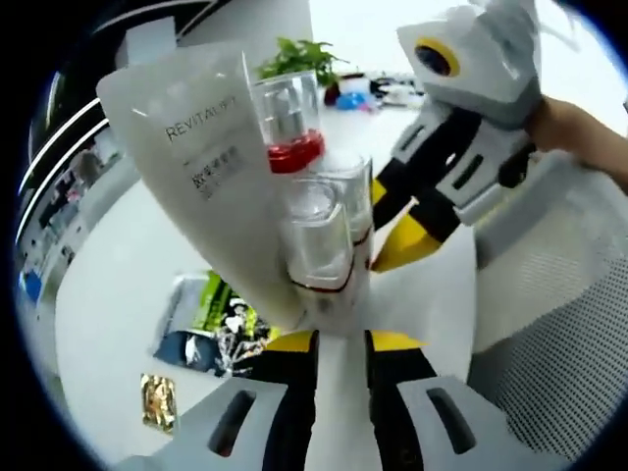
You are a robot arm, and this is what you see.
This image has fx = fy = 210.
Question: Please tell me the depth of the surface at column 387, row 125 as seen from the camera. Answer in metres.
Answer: Somewhere near 0.515 metres.

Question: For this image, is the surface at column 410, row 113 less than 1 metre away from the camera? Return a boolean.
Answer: true

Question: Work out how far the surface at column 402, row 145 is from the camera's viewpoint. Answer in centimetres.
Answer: Somewhere near 13.2 centimetres.

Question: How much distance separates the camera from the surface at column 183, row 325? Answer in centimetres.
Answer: It's about 16.1 centimetres away.

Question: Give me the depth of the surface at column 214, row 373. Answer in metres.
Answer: The depth is 0.130 metres.

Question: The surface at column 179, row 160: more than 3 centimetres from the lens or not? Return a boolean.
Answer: true

